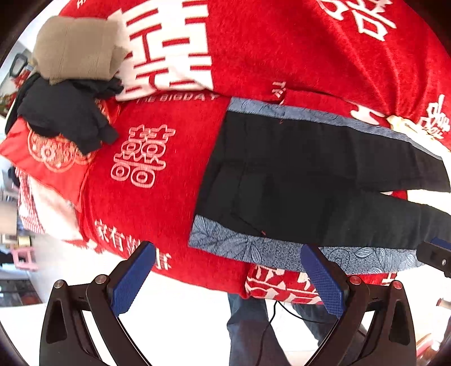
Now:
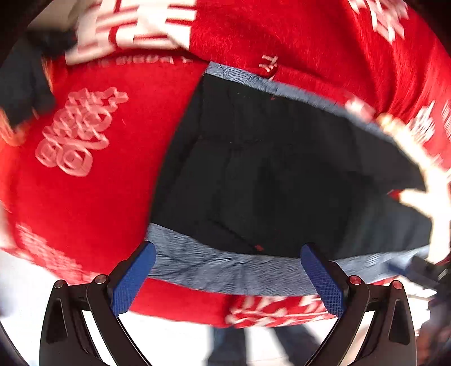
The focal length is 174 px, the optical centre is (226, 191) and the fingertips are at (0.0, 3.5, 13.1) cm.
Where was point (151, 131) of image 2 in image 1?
[194, 157]
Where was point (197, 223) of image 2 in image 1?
[222, 215]
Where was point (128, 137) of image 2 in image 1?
[179, 161]
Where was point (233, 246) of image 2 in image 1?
[245, 230]
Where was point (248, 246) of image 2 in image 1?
[256, 231]
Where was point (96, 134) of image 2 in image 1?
[156, 159]
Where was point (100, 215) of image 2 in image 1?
[162, 213]
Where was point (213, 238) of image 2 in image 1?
[232, 224]
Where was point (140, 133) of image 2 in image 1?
[186, 158]
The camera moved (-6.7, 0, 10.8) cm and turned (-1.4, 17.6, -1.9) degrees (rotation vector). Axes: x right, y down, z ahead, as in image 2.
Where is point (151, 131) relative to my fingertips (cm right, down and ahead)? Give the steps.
Same point in image 1: (194, 157)
Lens distortion: too large to triangulate
Estimated depth ~ 24.0 cm
Right of the camera ~ -11.5 cm
Down from the camera ~ -9.2 cm
From the fingertips = (right, down, depth) - fingertips = (-11.5, -9.2, 24.0) - (0.0, 3.5, 13.1) = (-11.5, -12.7, 10.9) cm
Between the fingers? no
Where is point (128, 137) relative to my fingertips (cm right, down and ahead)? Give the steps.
Same point in image 1: (179, 161)
Lens distortion: too large to triangulate
Estimated depth ~ 23.1 cm
Right of the camera ~ -15.1 cm
Down from the camera ~ -8.3 cm
From the fingertips = (right, down, depth) - fingertips = (-15.1, -8.3, 23.1) - (0.0, 3.5, 13.1) = (-15.1, -11.8, 10.0) cm
Between the fingers? no
